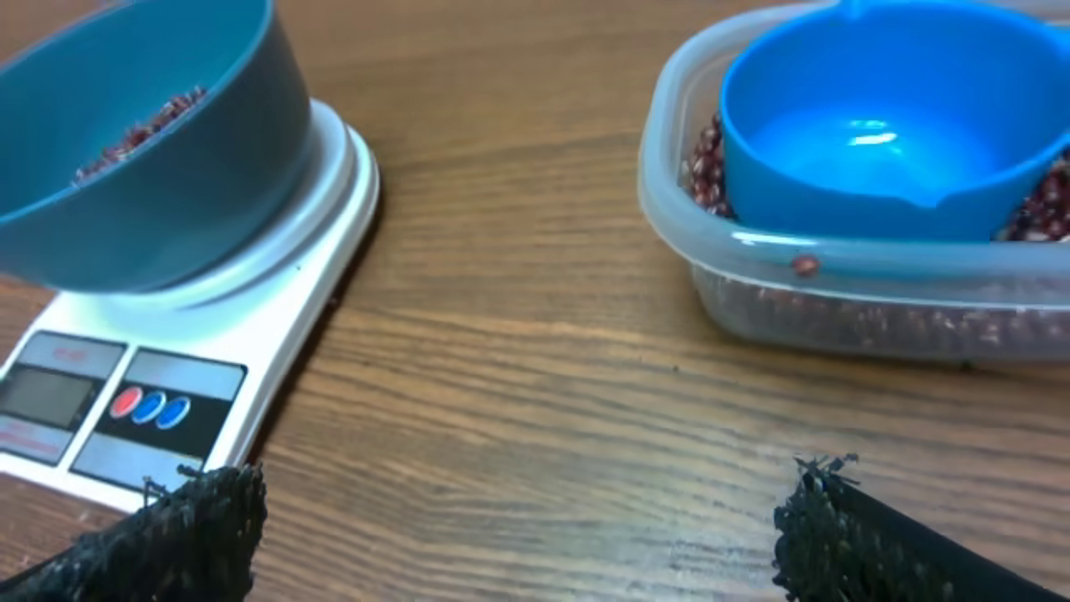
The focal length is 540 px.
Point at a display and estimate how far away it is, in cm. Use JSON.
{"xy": [42, 395], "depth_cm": 24.4}
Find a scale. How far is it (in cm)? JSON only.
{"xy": [142, 373], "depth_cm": 23.5}
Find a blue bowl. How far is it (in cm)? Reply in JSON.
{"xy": [124, 233], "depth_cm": 19.1}
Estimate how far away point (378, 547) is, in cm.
18.7
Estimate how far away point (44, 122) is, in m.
0.27
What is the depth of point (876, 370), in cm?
18.4
